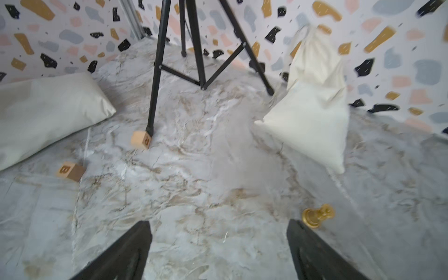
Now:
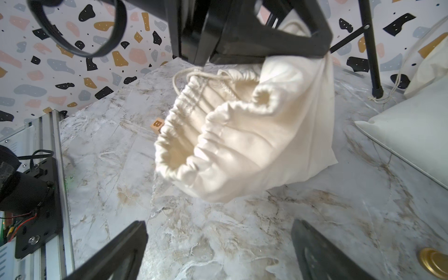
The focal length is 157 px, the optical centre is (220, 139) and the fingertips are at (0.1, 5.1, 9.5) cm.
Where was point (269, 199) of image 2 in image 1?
[196, 212]
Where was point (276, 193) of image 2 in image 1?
[201, 203]
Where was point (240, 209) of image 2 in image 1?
[171, 231]
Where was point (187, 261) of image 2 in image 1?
out of view
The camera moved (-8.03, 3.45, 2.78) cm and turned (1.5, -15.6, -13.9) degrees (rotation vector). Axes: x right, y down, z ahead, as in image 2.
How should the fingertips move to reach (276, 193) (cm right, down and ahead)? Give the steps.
Same point in image 1: (201, 203)
Lens distortion: small
Without the rotation = (201, 203) rotated by (-1.5, 15.6, 13.9) degrees = (228, 206)
Disparity in x = 228 - 276 = -48 px
Pixels from centre = 228 - 220 = 8 px
Depth = (focal length * move right - pixels from centre * move ahead) / disparity = (157 * (-8.03) - 8 * 2.78) / (-48) = (-1260.71 - 22.24) / (-48) = -1282.95 / (-48) = 26.7 cm
Right of the camera: about 9.5 cm
Down from the camera: about 8.6 cm
From the fingertips = (right, down, depth) - fingertips = (9.5, 8.6, 26.7) - (0.1, 5.1, 9.5) = (9.4, 3.5, 17.2) cm
Would the fingertips close on that exact spot? no
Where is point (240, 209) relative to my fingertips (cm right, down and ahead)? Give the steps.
Same point in image 1: (171, 231)
Lens distortion: small
Without the rotation = (171, 231) rotated by (-1.5, 15.6, 13.9) degrees = (195, 222)
Disparity in x = 195 - 240 = -45 px
Pixels from centre = 195 - 220 = -25 px
Depth = (focal length * move right - pixels from centre * move ahead) / disparity = (157 * (-8.03) - (-25) * 2.78) / (-45) = (-1260.71 - (-69.5)) / (-45) = -1191.21 / (-45) = 26.5 cm
Right of the camera: about 3.4 cm
Down from the camera: about 11.0 cm
From the fingertips = (right, down, depth) - fingertips = (3.4, 11.0, 26.5) - (0.1, 5.1, 9.5) = (3.3, 5.9, 17.0) cm
Would the fingertips close on that exact spot? no
